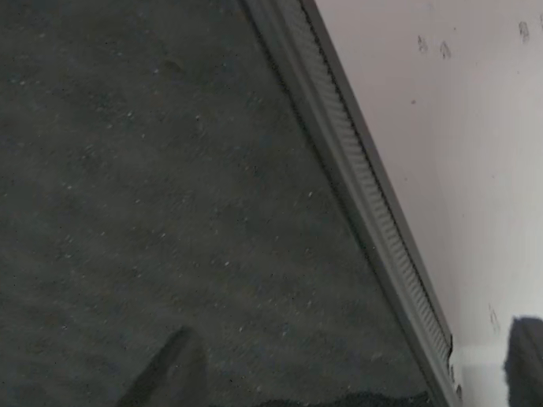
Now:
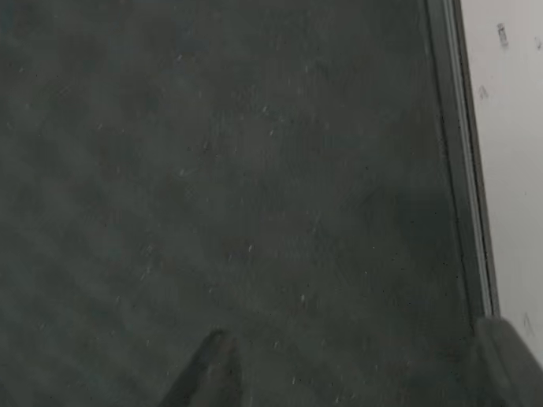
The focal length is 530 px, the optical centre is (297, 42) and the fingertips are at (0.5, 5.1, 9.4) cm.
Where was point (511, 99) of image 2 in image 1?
[479, 58]
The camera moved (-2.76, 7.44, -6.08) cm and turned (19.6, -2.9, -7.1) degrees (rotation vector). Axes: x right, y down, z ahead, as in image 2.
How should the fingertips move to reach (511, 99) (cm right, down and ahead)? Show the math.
Match in image 1: (479, 58)
Lens distortion: small
Without the rotation = (479, 58) rotated by (-19.6, 2.9, 7.1) degrees = (510, 278)
Disparity in y = 278 - 99 = 179 px
Pixels from centre = 278 - 42 = 236 px
Depth = (focal length * move down - pixels from centre * move ahead) / disparity = (530 * 7.44 - 236 * (-6.08)) / 179 = (3943.2 - (-1434.88)) / 179 = 5378.08 / 179 = 30.0 cm
Right of the camera ~ 12.1 cm
Down from the camera ~ 3.0 cm
From the fingertips = (right, down, depth) - fingertips = (12.1, 3.0, 30.0) - (0.5, 5.1, 9.4) = (11.6, -2.1, 20.6) cm
Between the fingers? no
